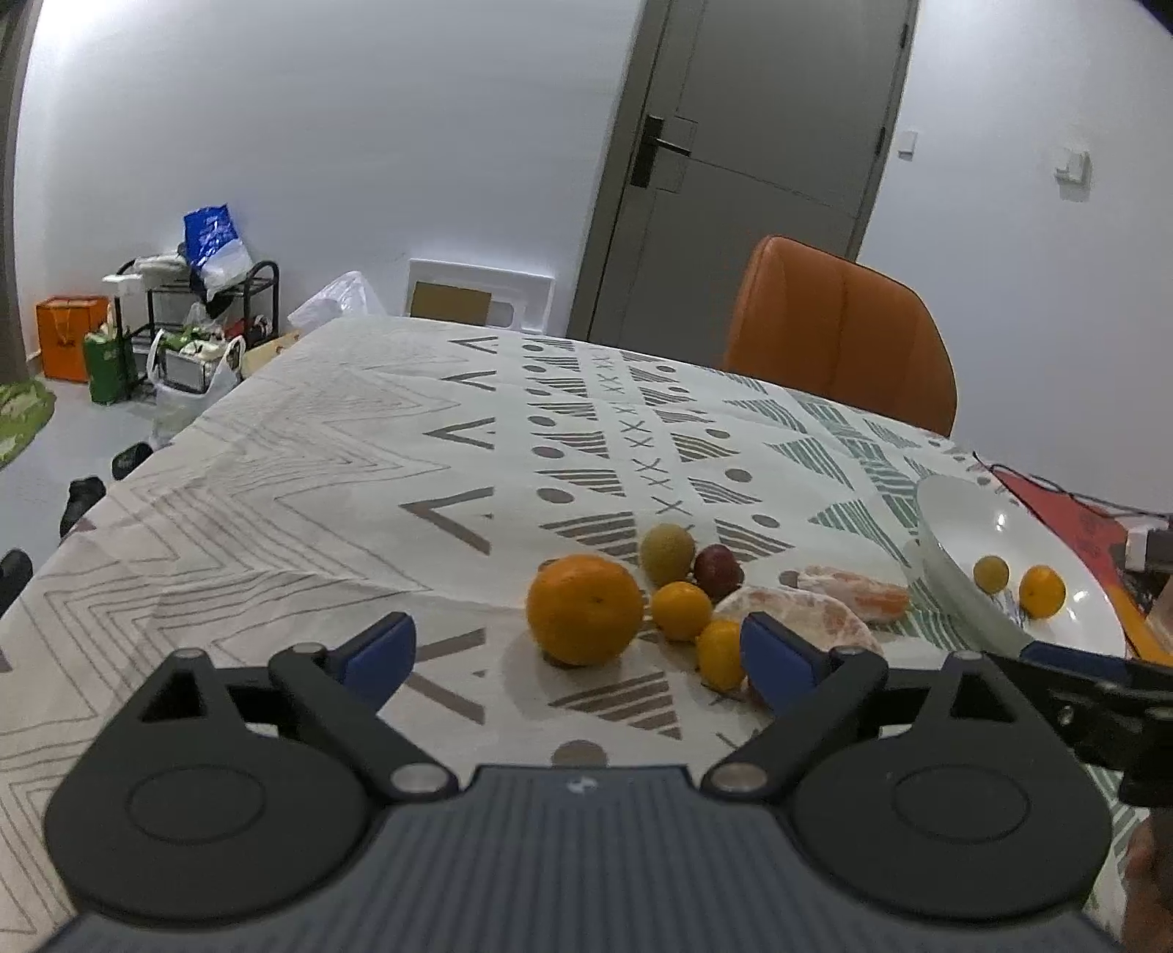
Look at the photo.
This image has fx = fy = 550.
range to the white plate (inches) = 13
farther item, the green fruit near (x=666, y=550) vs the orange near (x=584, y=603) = green fruit
